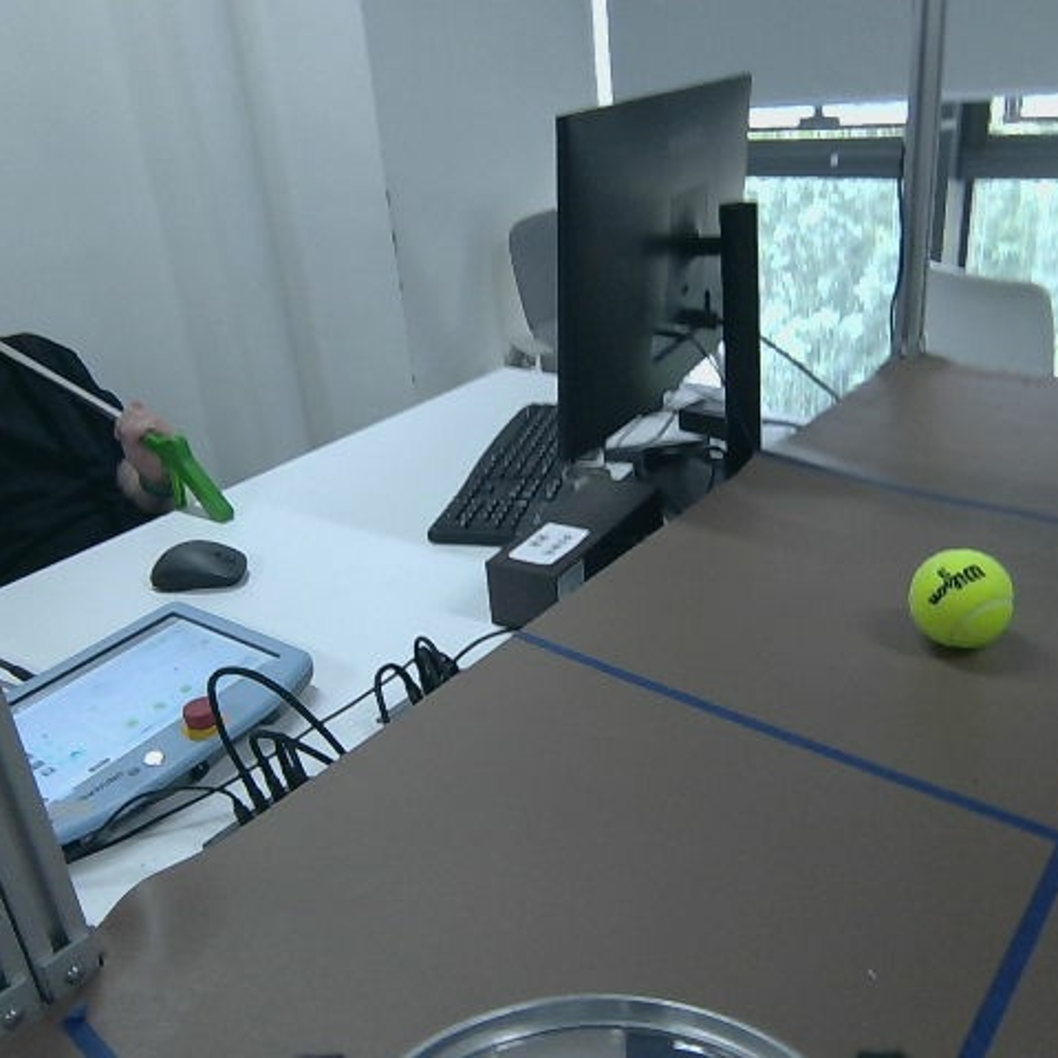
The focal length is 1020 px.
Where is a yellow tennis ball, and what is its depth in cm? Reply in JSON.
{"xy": [959, 589], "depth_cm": 69.9}
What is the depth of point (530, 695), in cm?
71.7
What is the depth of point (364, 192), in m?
2.260
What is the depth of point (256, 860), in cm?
59.0
